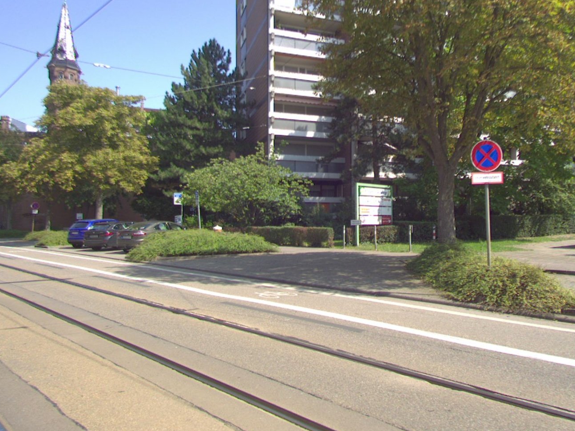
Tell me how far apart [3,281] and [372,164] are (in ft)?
72.9

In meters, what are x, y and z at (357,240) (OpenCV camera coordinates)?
(3.31, 1.13, 20.57)

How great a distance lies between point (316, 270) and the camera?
14.6 meters

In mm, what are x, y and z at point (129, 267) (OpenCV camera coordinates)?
(-6200, 1992, 18049)

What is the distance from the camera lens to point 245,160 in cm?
3301

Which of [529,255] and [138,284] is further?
[529,255]

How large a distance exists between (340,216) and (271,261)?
14067 mm

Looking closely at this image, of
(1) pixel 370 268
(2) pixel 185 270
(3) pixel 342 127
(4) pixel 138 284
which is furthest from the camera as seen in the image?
(3) pixel 342 127

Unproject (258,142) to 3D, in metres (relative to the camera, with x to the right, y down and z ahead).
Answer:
(-2.09, -5.19, 32.66)

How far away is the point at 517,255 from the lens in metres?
17.3

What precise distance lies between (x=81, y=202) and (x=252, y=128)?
2664 cm

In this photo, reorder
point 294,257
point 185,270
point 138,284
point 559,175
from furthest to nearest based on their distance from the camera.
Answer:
1. point 559,175
2. point 294,257
3. point 185,270
4. point 138,284

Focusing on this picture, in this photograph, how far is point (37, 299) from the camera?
10.3m

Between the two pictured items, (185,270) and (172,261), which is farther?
(172,261)

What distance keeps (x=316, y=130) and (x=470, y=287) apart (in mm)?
25558

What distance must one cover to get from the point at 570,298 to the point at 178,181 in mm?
27842

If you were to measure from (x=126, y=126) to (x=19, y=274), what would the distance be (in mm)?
16735

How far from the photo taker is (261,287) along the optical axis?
39.5 ft

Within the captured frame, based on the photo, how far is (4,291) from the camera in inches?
450

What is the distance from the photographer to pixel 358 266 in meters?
14.7

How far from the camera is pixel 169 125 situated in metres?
32.6

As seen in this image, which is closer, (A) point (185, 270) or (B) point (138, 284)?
(B) point (138, 284)

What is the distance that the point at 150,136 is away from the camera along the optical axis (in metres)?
35.7
